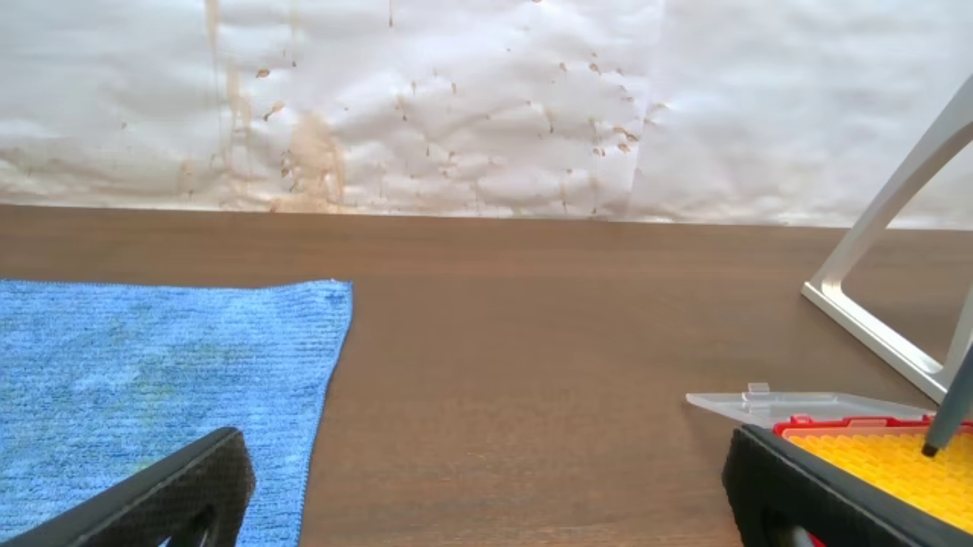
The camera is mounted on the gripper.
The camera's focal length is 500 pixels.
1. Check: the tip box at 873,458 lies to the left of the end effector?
no
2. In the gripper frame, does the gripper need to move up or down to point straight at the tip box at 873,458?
down
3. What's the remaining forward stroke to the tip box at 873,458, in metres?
0.145 metres
